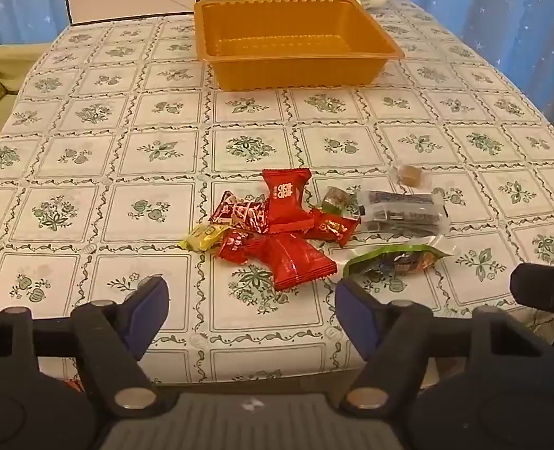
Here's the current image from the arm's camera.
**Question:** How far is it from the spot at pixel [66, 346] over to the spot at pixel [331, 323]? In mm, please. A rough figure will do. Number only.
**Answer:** 235

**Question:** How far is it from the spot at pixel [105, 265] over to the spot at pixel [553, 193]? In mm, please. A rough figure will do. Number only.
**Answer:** 496

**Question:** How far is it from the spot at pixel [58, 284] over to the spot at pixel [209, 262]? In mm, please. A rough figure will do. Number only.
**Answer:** 134

